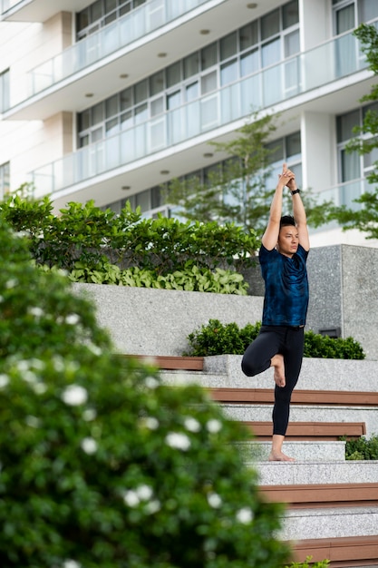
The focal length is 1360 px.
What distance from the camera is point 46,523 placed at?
3.73m

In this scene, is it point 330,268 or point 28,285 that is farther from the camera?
point 330,268

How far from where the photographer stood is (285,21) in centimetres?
3842

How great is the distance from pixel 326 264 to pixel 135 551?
462 inches

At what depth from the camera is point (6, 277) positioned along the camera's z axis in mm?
4755

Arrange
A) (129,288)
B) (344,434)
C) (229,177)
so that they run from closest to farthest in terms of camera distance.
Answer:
1. (344,434)
2. (129,288)
3. (229,177)

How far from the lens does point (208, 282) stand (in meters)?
15.1

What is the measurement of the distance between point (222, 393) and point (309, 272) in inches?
166

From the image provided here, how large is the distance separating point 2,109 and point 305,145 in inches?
860

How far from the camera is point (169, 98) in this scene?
44962mm

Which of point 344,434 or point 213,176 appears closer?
point 344,434

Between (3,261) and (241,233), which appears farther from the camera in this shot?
(241,233)

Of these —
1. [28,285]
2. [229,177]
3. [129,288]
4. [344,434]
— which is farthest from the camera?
[229,177]

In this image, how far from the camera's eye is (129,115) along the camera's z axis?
47551 millimetres

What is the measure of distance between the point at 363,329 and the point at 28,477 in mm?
11833

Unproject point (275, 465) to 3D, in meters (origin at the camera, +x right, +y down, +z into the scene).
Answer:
(0.60, 1.26, 9.39)

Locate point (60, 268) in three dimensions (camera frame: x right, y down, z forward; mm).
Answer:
(-1382, -170, 14552)

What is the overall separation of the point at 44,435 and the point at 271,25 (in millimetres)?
36461

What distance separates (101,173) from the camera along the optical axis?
45.5 m

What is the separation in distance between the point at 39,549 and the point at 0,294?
1.21 m

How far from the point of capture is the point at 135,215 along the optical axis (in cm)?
1521

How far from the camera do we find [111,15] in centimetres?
4824

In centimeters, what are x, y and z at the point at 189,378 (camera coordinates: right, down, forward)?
(0, 80, 1148)
